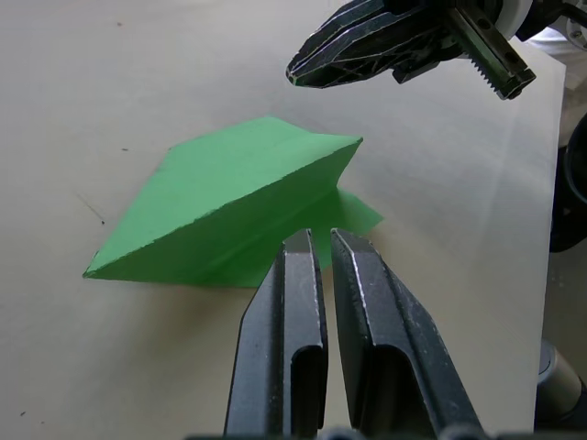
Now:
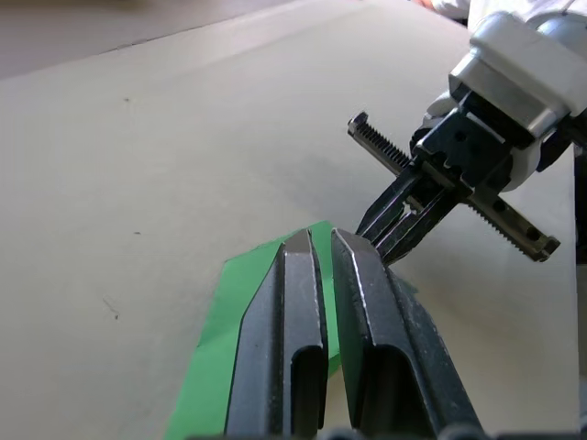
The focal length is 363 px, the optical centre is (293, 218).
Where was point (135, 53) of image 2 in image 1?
out of view
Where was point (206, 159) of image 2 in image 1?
[201, 92]
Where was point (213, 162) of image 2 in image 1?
[207, 95]
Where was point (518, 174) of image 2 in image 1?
moved
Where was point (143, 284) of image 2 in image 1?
[132, 198]
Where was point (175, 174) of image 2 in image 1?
[169, 102]
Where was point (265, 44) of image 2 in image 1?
out of view
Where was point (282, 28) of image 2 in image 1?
out of view
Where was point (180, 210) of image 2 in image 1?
[172, 135]
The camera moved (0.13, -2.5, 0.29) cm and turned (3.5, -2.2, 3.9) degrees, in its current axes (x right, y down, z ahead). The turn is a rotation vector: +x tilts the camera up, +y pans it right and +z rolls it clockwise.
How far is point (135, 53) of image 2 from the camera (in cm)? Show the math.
Same point in image 1: out of view, so can't triangulate
Depth: about 29.9 cm
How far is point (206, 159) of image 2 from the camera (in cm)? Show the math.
Same point in image 1: (201, 92)
Lens distortion: small
Corrected for the turn = (201, 92) rotated by (-3.5, 2.2, -3.9) degrees = (210, 123)
Parallax in y = 123 - 159 = -36 px
Pixels from centre = 123 - 218 = -95 px
Depth = (focal length * move down - pixels from centre * move ahead) / parallax = (363 * (-2.5) - (-95) * 0.29) / (-36) = (-907.5 - (-27.55)) / (-36) = -879.95 / (-36) = 24.4 cm
